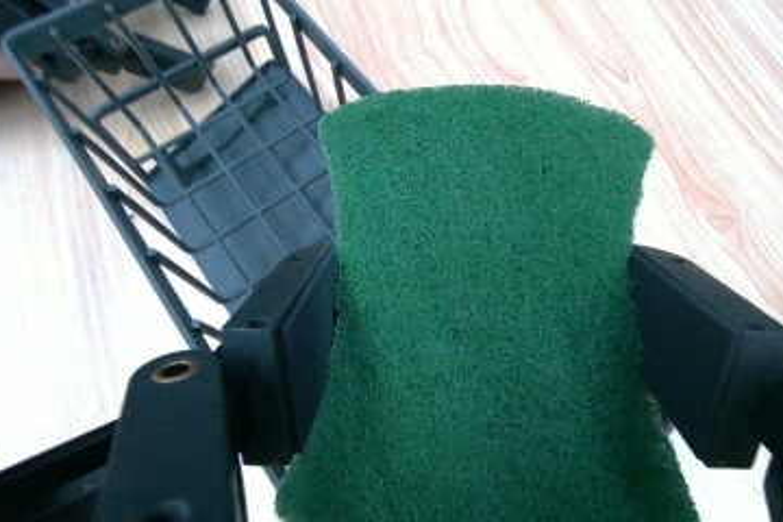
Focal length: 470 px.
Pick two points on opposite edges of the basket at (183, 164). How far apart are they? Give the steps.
Actual size ≈ 9.2 cm
Edge pixels: (99, 196), (336, 48)
Size in pixels = √((336 - 99)² + (196 - 48)²) = 279 px
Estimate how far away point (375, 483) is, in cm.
8.2
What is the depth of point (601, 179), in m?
0.090
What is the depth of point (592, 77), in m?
0.296
